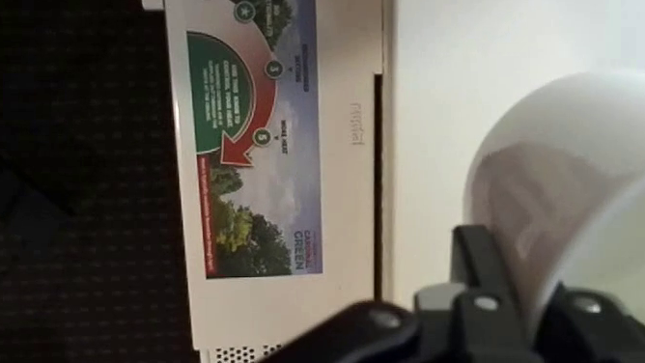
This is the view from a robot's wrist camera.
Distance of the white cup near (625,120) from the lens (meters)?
0.147
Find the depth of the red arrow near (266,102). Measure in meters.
0.435
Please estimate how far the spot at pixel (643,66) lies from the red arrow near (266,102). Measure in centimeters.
23.5
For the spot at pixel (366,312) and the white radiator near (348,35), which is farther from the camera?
white radiator near (348,35)
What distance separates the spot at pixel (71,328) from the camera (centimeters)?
116.5
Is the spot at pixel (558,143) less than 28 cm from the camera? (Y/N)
Y
